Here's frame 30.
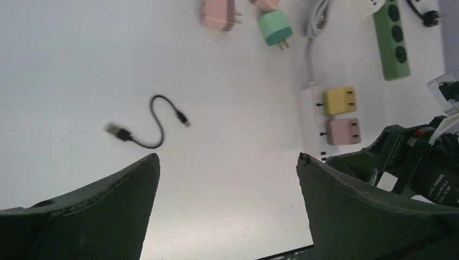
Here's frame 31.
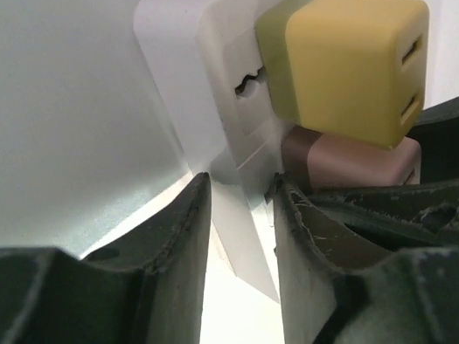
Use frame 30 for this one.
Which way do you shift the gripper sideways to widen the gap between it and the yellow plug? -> Left
